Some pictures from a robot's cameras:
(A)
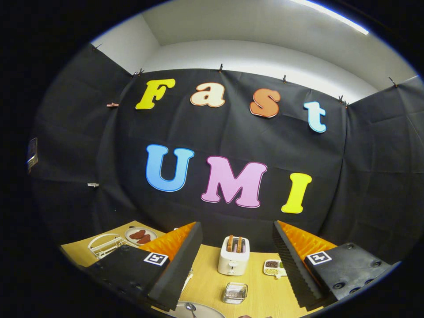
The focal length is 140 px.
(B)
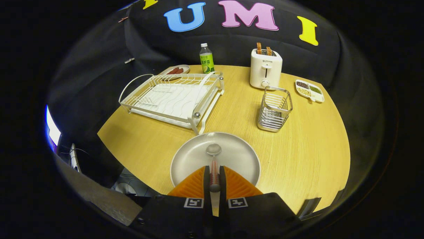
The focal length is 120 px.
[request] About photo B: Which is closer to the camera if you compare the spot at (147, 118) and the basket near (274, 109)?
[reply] The basket near (274, 109).
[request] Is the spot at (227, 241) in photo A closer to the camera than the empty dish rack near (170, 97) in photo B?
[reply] Nope.
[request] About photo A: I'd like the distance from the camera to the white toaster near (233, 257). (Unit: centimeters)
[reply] 43.6cm.
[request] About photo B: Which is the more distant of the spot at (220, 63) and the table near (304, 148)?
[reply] The spot at (220, 63).
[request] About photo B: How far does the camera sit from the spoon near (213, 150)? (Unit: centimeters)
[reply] 26.9cm.
